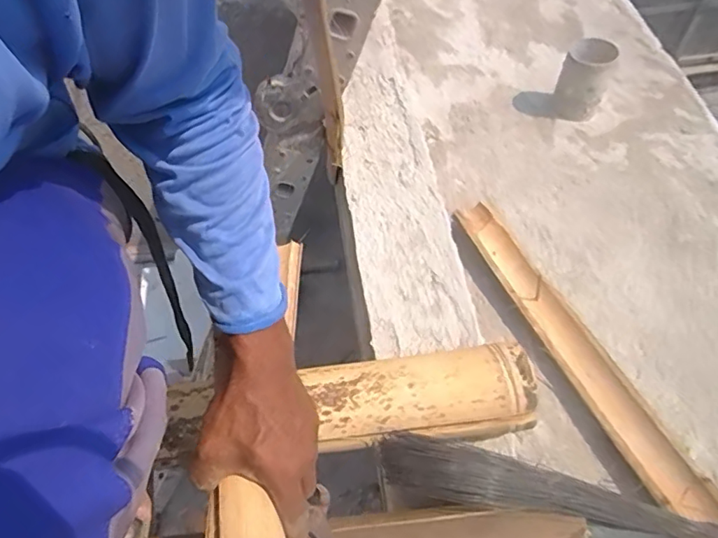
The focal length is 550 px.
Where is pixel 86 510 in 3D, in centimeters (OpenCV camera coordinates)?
(-7.9, 7.0, 14.8)

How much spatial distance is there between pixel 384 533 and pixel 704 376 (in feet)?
1.52

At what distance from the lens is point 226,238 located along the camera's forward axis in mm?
358

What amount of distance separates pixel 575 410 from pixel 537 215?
304 mm

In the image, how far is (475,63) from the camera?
1061 millimetres

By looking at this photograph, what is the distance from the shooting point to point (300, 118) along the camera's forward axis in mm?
703

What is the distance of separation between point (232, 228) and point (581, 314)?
21.74 inches

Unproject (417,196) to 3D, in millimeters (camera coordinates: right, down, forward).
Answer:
(77, -101, 787)

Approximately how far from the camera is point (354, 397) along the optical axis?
1.753 feet

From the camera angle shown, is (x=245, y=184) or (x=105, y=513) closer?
(x=105, y=513)

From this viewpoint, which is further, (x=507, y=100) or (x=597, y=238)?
(x=507, y=100)

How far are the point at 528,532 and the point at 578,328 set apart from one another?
12.67 inches

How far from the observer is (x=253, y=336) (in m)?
0.37

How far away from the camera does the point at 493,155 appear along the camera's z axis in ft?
3.02

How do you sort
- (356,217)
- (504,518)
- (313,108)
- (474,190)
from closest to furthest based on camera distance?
(504,518) → (313,108) → (356,217) → (474,190)

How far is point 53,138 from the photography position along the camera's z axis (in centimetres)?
34.9

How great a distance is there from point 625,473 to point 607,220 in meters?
0.37

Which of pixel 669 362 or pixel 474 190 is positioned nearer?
pixel 669 362

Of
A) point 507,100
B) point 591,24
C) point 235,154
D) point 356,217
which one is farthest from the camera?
point 591,24

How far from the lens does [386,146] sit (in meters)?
0.85

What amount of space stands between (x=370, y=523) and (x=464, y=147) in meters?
0.64

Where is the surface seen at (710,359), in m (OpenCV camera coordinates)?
(0.419, 0.110, 0.722)

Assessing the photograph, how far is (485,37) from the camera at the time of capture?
1.12m
